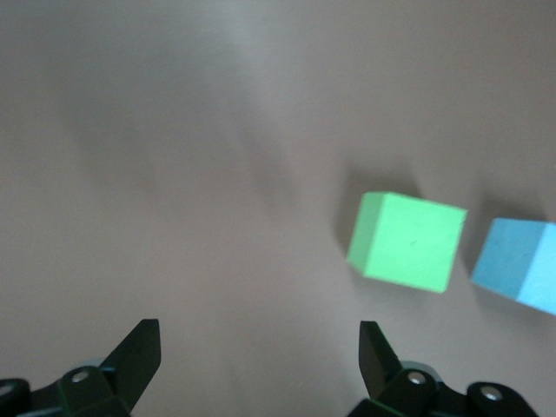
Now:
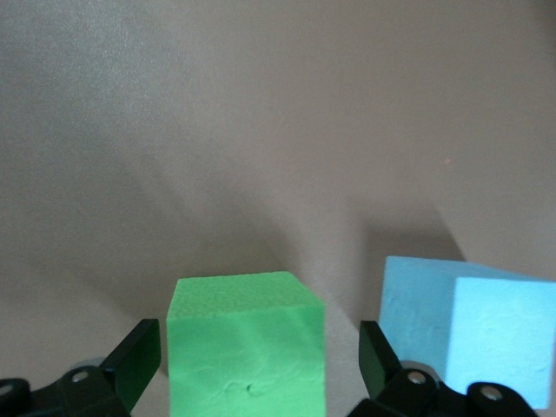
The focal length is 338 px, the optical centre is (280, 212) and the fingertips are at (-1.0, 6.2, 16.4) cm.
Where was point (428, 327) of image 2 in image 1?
[519, 255]
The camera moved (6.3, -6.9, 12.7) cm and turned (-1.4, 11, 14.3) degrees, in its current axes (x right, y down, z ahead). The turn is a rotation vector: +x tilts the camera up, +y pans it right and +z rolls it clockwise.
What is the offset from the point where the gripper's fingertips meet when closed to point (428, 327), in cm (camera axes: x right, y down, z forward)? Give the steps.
Match in image 1: (519, 255)
Lens distortion: small
Without the rotation = (519, 255) rotated by (1.4, -11, -14.3) degrees = (434, 196)
Disparity in y = 196 − 327 = -131 px
Pixels from centre = 196 − 212 = -16 px
Depth = (focal length × move down − pixels from centre × move ahead) / disparity = (338 × (-6.9) − (-16) × 12.7) / (-131) = (-2332.2 − (-203.2)) / (-131) = -2129 / (-131) = 16.3 cm
Right of the camera = (x − centre x) × depth / focal length = (428 − 280) × 16.3 / 338 = 7.1 cm
Down from the camera = (y − centre y) × depth / focal length = (327 − 212) × 16.3 / 338 = 5.5 cm
From the fingertips = (right, down, depth) − fingertips = (7.1, 5.5, 16.3) − (-1.0, 6.2, 16.4) = (8.1, -0.7, -0.1) cm
Between the fingers? no
